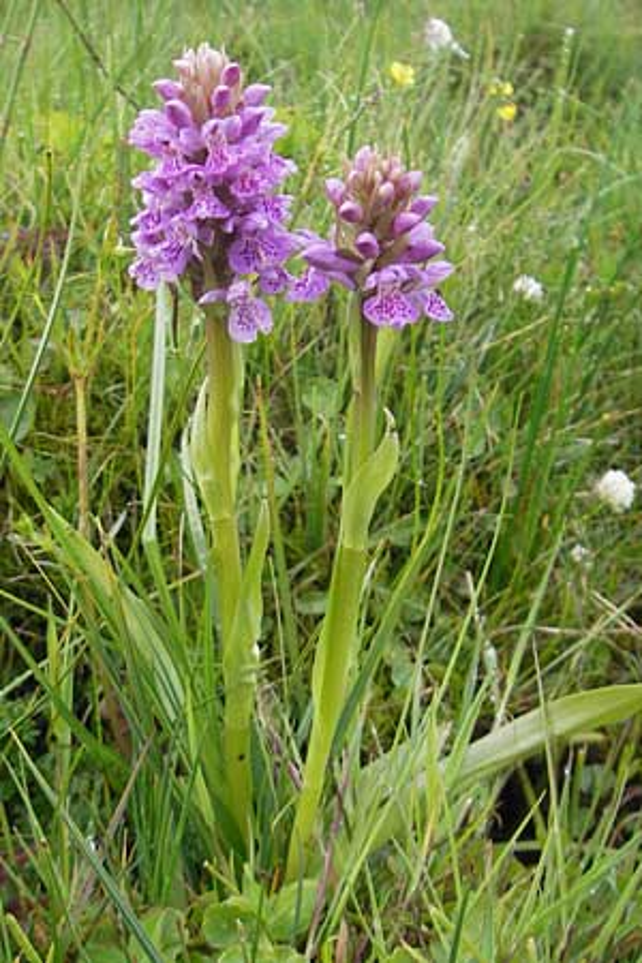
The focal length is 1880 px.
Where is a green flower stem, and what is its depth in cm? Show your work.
Location: (339, 617)
Endpoints: (296, 878), (360, 313)
Size in pixels = sqrt((360 - 296)^2 + (878 - 313)^2) = 569 px
True size ≈ 14.5 cm
Depth = focal length * true size / size in pixels = 1880 * 14.5 / 569 = 47.9 cm
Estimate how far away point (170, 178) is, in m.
0.441
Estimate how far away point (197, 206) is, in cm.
43.7
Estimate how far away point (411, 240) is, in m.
0.444
